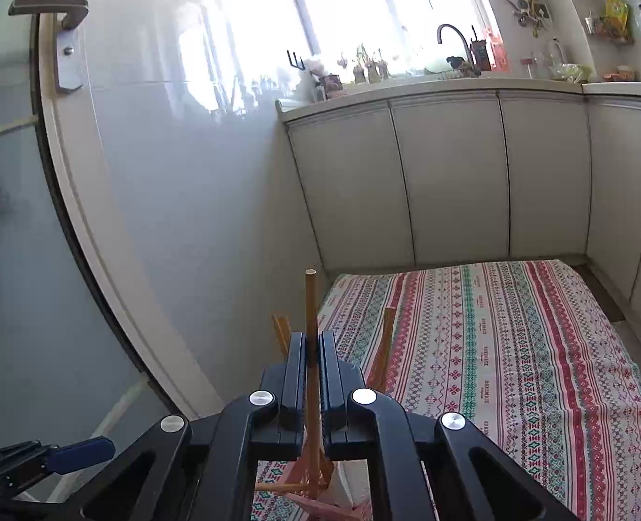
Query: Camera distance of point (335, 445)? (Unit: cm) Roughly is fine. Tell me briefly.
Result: The camera is 7 cm from point (335, 445).
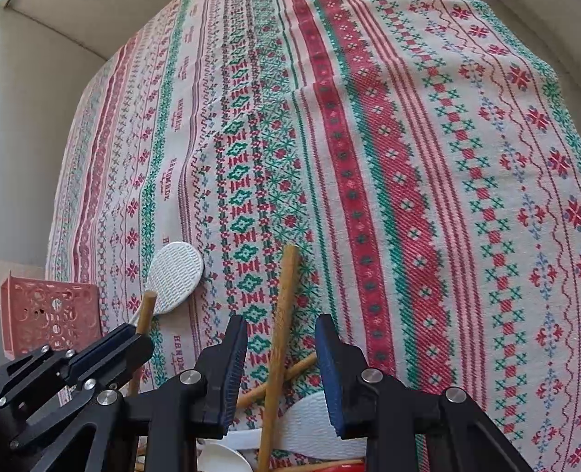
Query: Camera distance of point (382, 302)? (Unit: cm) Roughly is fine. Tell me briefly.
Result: The camera is 13 cm from point (382, 302).
